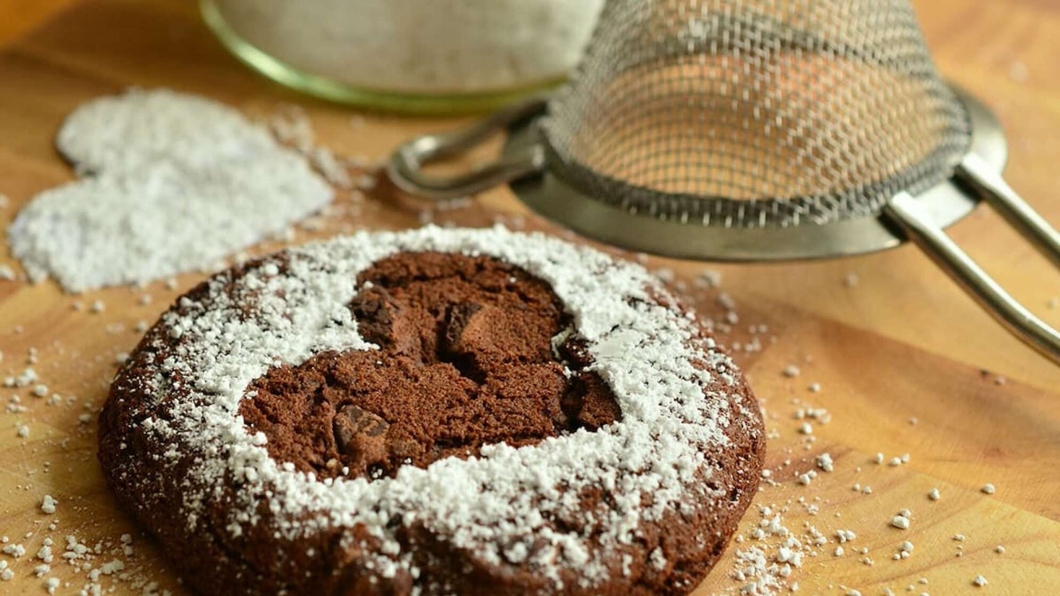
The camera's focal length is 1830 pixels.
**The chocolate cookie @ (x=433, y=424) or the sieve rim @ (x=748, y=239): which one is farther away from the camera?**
sieve rim

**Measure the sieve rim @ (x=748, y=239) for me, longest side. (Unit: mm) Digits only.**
71

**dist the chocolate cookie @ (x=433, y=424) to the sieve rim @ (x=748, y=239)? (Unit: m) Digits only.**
0.073

